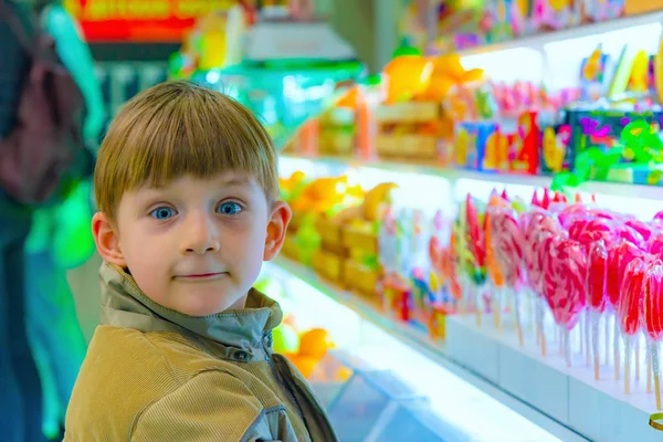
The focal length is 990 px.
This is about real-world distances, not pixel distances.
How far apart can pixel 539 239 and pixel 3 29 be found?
9.21 ft

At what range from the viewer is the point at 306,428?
1523mm

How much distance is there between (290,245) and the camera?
438 centimetres

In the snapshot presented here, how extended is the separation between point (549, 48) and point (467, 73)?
44 cm

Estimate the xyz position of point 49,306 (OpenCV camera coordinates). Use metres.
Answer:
(-1.27, 0.39, 4.45)

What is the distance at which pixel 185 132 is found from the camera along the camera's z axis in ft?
4.56

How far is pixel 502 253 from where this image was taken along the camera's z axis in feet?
7.47

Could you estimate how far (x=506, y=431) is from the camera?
6.86 feet

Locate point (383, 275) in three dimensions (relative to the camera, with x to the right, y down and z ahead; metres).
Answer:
(0.17, 0.18, 3.28)

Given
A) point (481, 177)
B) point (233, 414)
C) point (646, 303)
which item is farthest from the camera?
point (481, 177)

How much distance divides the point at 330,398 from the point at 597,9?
1.27 metres

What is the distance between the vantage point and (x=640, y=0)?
211 cm

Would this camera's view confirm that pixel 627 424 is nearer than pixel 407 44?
Yes

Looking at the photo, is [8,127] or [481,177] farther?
[8,127]

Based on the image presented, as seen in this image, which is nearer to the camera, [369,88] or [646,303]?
[646,303]

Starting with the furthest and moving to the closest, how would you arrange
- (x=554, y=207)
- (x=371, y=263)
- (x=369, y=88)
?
(x=369, y=88), (x=371, y=263), (x=554, y=207)

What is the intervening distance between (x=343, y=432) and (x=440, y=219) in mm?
698

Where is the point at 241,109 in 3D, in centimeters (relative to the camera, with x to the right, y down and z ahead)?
(-14, -17, 149)

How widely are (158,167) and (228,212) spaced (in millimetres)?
124

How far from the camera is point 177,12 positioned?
855 centimetres

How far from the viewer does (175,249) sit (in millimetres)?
1393

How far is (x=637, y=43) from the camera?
2.36 meters

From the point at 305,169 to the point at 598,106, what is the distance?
9.50ft
